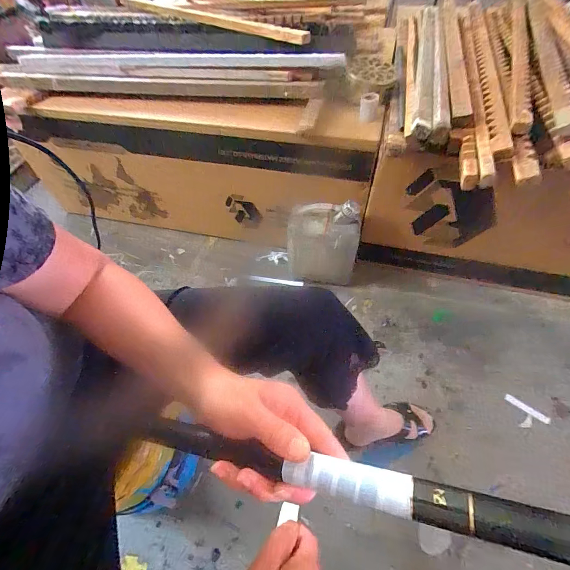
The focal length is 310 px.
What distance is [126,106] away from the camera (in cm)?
85.1

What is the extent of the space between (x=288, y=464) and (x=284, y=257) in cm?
88.5

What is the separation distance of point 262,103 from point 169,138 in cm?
28.3

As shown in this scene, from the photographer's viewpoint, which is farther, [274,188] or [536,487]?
[274,188]

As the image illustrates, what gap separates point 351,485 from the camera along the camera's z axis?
195mm

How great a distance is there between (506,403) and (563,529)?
2.505ft

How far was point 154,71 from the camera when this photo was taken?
848 millimetres

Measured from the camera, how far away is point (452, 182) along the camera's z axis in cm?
73.2

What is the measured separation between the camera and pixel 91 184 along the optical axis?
106.8cm

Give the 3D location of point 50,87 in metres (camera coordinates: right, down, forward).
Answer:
(-0.685, -0.577, 0.896)

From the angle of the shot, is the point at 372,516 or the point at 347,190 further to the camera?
the point at 347,190

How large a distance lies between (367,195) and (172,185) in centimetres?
62.5

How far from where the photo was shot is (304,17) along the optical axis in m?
1.12

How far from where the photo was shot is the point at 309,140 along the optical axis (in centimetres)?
77.1

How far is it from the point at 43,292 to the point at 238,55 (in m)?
0.80

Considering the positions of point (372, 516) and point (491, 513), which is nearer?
point (491, 513)

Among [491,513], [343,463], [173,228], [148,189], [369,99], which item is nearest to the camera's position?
[491,513]

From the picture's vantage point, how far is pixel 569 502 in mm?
640

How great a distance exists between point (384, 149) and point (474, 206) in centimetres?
28.5

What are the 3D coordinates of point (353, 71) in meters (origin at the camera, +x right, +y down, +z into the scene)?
(0.172, -0.537, 0.771)

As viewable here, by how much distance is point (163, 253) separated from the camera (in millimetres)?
1114

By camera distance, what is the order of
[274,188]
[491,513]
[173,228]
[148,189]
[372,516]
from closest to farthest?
[491,513]
[372,516]
[274,188]
[148,189]
[173,228]

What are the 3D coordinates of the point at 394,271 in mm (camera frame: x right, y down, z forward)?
(361, -44, 1014)
